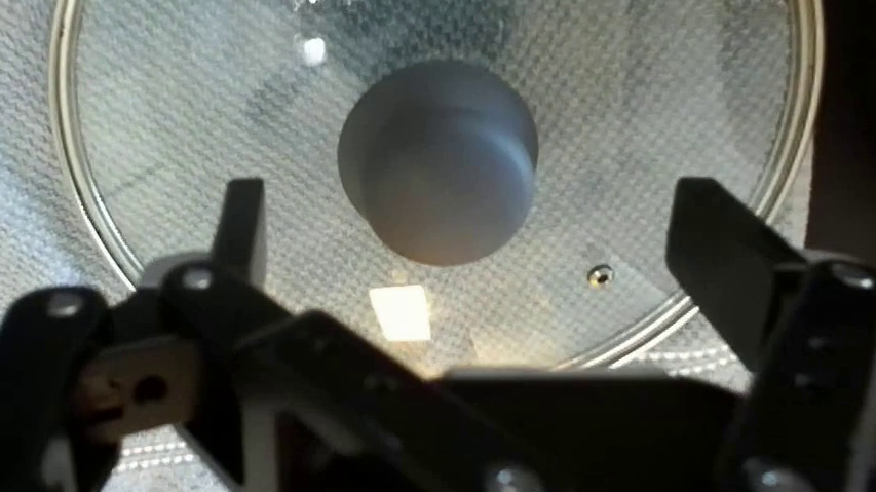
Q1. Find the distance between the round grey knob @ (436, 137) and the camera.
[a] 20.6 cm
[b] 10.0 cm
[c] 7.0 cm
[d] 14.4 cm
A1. [a] 20.6 cm

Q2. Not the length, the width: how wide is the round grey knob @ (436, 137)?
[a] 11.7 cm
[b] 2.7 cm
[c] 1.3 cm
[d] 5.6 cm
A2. [d] 5.6 cm

